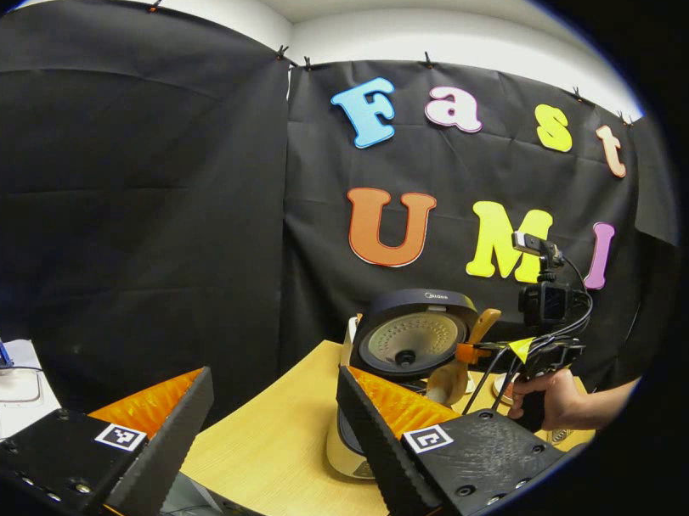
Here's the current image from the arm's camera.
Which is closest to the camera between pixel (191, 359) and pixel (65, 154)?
Pixel (65, 154) is nearer the lens.

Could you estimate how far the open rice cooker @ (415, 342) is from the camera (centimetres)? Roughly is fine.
That's 46 cm.

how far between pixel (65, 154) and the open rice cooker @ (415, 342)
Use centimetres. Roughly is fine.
Somewhere around 89 cm.

